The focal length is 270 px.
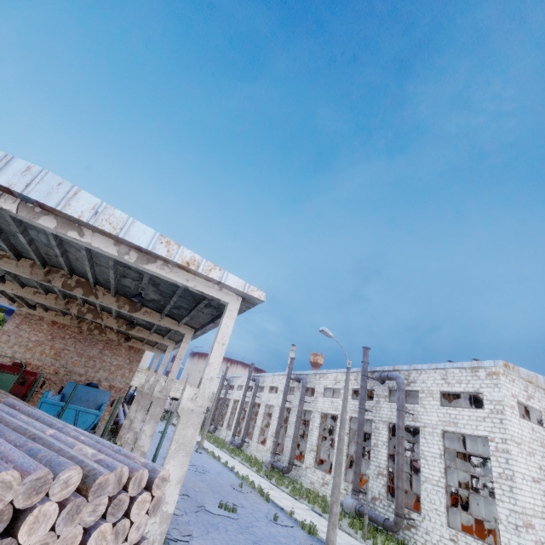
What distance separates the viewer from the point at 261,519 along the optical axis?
581 inches

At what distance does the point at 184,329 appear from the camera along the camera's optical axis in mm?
14852

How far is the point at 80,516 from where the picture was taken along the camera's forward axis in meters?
3.08

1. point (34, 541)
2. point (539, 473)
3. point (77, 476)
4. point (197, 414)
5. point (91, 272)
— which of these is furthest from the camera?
point (539, 473)

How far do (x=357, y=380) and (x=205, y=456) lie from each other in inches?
708

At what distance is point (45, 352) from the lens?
73.4 feet

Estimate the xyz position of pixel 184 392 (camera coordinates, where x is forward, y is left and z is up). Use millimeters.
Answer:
(7566, 2447, -3346)

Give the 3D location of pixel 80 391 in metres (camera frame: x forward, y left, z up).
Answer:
(18.52, 13.05, -8.07)

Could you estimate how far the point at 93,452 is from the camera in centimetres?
388

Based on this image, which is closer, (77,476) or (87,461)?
(77,476)

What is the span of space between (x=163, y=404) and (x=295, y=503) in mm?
14353

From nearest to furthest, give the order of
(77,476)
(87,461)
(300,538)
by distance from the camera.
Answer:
(77,476) → (87,461) → (300,538)

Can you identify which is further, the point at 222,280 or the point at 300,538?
the point at 300,538

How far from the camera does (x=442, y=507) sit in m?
16.8

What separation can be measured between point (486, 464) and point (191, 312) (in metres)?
64.5

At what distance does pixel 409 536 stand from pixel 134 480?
2262 cm

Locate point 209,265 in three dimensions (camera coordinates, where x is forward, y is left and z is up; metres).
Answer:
(8.74, 2.04, 0.23)

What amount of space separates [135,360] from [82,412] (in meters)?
11.7

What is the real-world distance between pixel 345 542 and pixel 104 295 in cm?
1842

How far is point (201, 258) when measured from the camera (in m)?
8.70

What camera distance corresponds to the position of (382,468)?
830 inches

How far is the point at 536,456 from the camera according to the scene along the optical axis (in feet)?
52.7

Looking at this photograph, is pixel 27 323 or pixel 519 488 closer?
pixel 519 488
